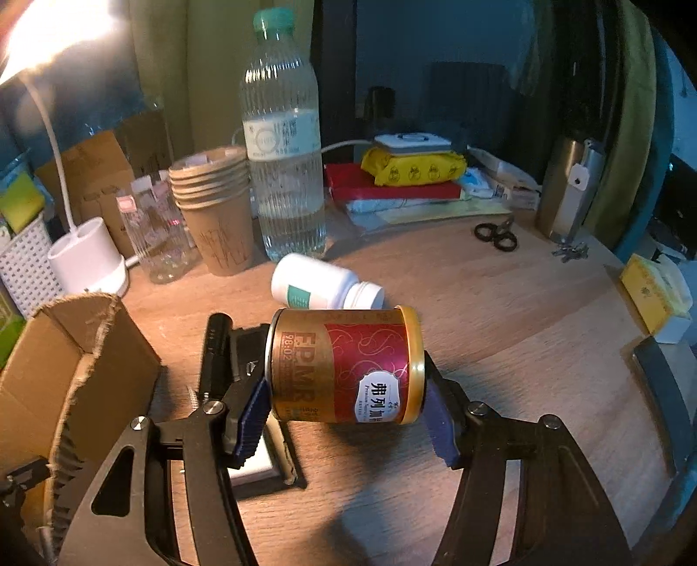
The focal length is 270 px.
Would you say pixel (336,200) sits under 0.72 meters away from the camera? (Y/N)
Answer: Y
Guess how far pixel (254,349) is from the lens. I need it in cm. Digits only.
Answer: 16.4
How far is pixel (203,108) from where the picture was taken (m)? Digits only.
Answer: 0.272
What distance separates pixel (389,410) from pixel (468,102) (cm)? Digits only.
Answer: 62.2
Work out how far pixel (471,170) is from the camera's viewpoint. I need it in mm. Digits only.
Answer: 389
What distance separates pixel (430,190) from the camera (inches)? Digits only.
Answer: 12.9
